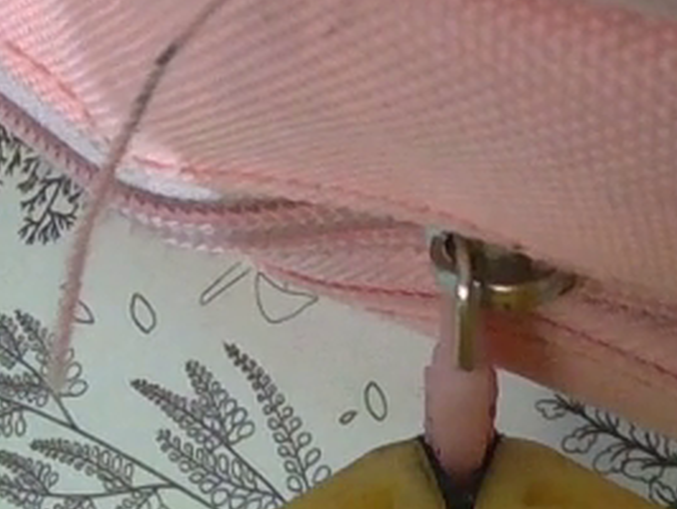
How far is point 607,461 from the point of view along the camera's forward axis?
0.112m

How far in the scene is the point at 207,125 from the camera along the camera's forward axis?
0.272 ft

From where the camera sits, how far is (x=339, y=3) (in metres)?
0.066

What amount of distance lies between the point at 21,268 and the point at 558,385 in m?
0.079

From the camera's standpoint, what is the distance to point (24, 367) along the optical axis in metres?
0.142

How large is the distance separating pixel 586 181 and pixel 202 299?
76 mm

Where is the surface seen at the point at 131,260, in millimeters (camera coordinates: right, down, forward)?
(-28, 1, 139)

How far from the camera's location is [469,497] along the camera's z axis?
0.281ft

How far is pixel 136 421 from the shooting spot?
13.5 centimetres

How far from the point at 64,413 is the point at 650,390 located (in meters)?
0.079

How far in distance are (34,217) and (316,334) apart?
47mm

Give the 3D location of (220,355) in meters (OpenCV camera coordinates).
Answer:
(-0.015, 0.012, 0.132)

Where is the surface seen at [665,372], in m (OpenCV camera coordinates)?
(0.031, 0.011, 0.095)

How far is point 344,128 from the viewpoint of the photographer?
75mm

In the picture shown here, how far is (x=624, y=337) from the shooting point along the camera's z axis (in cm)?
9.4

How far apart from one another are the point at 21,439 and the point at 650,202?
0.331 feet

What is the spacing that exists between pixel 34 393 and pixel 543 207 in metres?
0.091

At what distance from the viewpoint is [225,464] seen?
0.425 ft
